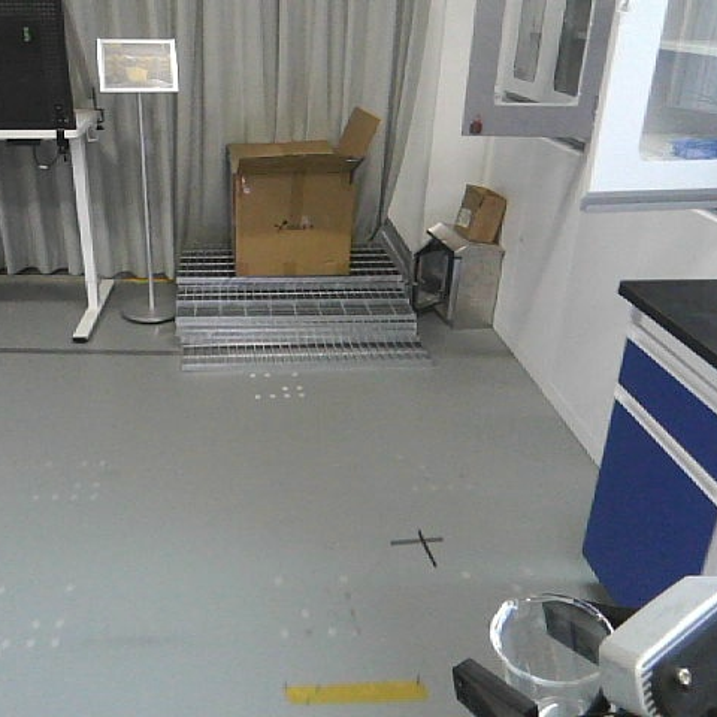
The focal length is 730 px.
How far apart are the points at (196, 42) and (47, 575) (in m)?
2.394
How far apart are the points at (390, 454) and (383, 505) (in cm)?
26.9
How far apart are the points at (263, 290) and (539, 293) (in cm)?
108.6
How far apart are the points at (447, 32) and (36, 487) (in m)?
2.602
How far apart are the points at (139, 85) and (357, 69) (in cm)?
103.9
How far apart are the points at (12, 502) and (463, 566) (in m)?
1.286
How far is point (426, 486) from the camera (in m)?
2.178
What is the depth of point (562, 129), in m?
2.317
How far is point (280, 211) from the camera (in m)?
3.030
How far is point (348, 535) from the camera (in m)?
1.980
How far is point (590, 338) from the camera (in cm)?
230.4
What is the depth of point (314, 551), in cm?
194.5
